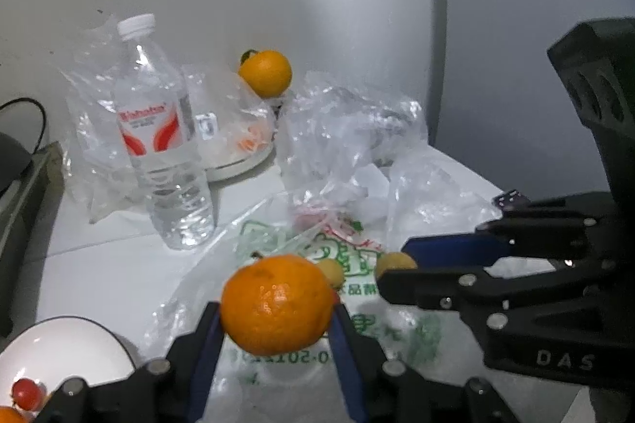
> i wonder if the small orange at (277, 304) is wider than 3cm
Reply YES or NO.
YES
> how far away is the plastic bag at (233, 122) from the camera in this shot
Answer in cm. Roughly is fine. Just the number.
36
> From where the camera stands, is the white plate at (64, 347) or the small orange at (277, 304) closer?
small orange
